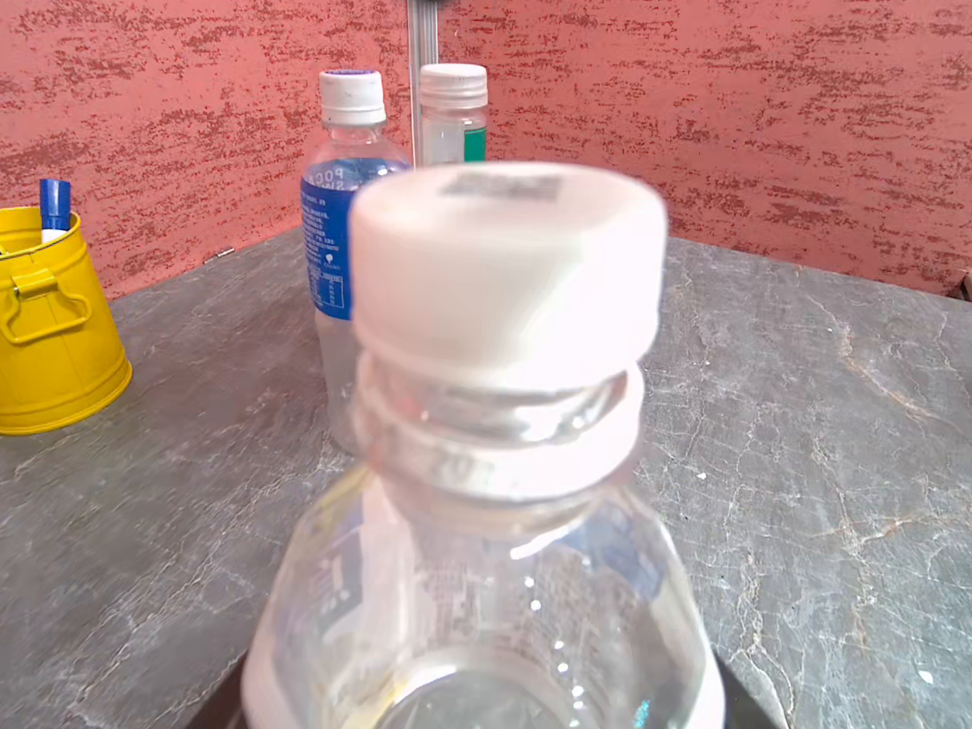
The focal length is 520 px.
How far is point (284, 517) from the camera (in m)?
0.29
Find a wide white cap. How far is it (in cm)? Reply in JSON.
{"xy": [453, 81], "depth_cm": 30.0}
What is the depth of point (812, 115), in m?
0.60
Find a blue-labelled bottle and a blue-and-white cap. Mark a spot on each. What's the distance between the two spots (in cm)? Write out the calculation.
Blue-labelled bottle: at (334, 228), depth: about 26.2 cm
Blue-and-white cap: at (352, 95), depth: about 25.0 cm
Difference across the image: about 5.8 cm
Depth difference = 26.2 - 25.0 = 1.2 cm
Straight-line distance = sqrt(difference across the image^2 + depth difference^2) = sqrt(5.8^2 + 1.2^2) = 5.9 cm
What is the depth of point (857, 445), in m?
0.35
